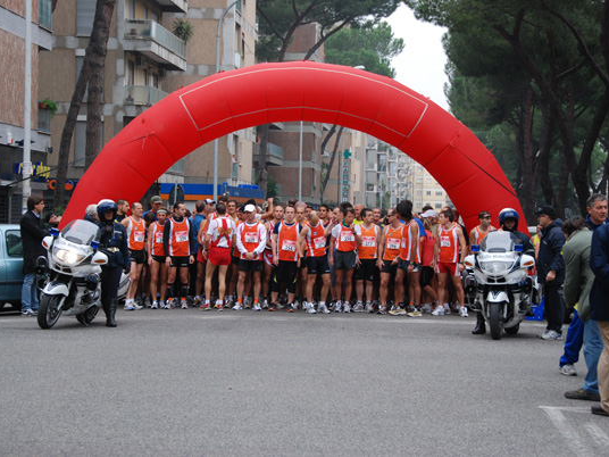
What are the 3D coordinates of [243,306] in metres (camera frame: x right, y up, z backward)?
(-1.10, -1.40, -17.17)

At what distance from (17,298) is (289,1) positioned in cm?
4034

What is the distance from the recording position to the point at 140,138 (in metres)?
17.9

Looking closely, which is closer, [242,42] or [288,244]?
[288,244]

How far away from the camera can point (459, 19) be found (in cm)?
2474

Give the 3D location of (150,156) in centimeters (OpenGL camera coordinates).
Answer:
(-292, 137, -1805)

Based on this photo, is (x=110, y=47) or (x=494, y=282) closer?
(x=494, y=282)

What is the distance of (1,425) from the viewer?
6549mm

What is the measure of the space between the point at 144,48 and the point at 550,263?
31438mm

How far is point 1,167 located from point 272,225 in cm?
1247

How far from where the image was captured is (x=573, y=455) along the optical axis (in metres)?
6.05

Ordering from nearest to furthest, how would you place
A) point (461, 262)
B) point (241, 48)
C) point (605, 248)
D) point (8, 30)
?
point (605, 248) → point (461, 262) → point (8, 30) → point (241, 48)

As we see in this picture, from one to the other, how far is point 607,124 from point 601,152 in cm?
3644

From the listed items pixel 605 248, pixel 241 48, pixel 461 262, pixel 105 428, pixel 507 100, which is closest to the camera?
pixel 105 428

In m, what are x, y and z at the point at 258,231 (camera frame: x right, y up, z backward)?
(-0.80, -0.05, -16.56)

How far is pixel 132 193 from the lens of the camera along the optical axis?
59.2 feet

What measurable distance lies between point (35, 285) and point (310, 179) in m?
58.8

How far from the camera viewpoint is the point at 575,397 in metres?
8.25

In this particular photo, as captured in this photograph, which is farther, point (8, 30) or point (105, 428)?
point (8, 30)

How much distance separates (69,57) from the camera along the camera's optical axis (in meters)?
41.8

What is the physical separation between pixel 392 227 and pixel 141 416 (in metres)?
10.2

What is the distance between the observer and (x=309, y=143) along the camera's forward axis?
72.6 m

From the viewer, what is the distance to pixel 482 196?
18001 mm
